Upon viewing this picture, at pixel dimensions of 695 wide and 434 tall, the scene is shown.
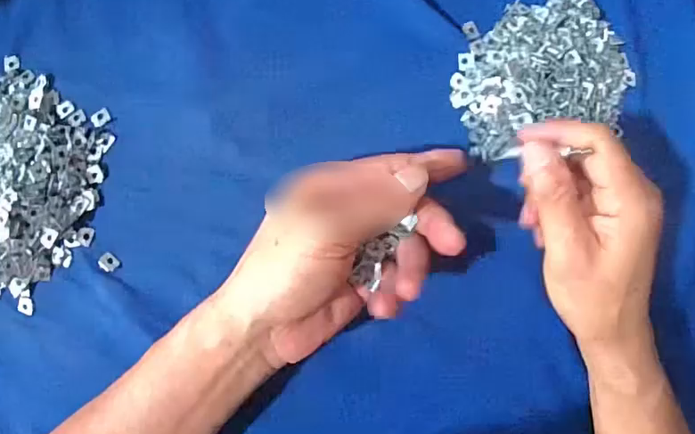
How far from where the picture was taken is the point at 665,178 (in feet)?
1.17

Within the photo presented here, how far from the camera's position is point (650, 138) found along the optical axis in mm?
355

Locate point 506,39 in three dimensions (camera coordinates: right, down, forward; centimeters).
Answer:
(10.4, -12.0, 34.3)

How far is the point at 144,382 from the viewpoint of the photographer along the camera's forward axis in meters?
0.28

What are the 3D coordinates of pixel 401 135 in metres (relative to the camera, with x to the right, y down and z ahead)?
(0.034, -0.051, 0.344)

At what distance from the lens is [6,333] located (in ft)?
1.06

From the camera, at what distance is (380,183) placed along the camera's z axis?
0.919 feet

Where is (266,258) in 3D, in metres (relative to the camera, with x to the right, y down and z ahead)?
(-0.040, 0.020, 0.270)

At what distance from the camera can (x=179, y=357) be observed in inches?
10.79

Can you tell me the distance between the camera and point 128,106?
1.087 ft

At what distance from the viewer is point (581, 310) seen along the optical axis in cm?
26.3

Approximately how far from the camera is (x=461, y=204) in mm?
338
